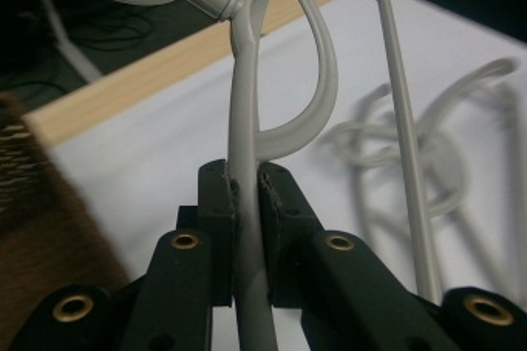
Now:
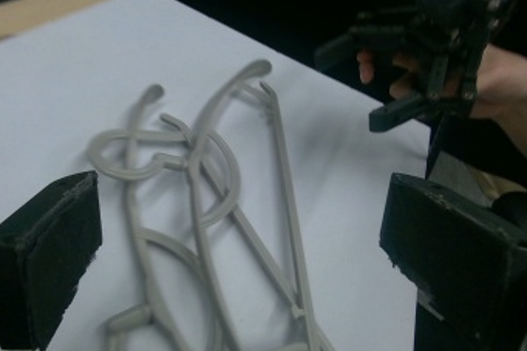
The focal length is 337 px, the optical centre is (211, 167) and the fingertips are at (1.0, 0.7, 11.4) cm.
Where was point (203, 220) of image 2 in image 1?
[427, 210]
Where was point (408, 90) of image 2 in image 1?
out of view
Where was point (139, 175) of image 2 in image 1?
[370, 163]
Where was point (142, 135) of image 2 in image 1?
[370, 128]
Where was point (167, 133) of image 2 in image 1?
[392, 129]
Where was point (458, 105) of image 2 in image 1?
out of view
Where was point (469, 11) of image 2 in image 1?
out of view
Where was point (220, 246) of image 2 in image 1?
[440, 235]
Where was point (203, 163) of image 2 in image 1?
[428, 160]
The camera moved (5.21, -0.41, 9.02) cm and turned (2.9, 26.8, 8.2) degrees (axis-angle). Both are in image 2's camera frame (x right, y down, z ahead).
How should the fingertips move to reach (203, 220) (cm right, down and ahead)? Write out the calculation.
Match in image 1: (427, 210)
Lens distortion: small
Without the rotation = (427, 210) rotated by (-2.9, -26.8, -8.2) degrees = (251, 203)
Disparity in x = 251 - 203 = 48 px
Pixels from centre = 251 - 211 = 40 px
Depth = (focal length * move right - pixels from centre * move ahead) / disparity = (337 * 5.21 - 40 * 9.02) / 48 = (1755.77 - 360.8) / 48 = 1394.97 / 48 = 29.1 cm
Right of the camera = (x - centre x) * depth / focal length = (203 - 211) * 29.1 / 337 = -0.7 cm
Down from the camera = (y - centre y) * depth / focal length = (220 - 167) * 29.1 / 337 = 4.6 cm
Offset = (right, down, depth) - fingertips = (-0.7, 4.6, 29.1) - (1.0, 0.7, 11.4) = (-1.7, 3.9, 17.7) cm
Is that point where the fingertips would close? no
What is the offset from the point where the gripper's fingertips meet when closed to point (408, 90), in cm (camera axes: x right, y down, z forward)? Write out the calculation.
Match in image 1: out of view, so can't triangulate
Depth by eye: about 29.6 cm
Right of the camera: about 17.5 cm
Down from the camera: about -6.8 cm
Offset = (right, down, depth) - fingertips = (17.5, -6.8, 29.6) - (1.0, 0.7, 11.4) = (16.5, -7.5, 18.2) cm
Is that point where the fingertips would close? no
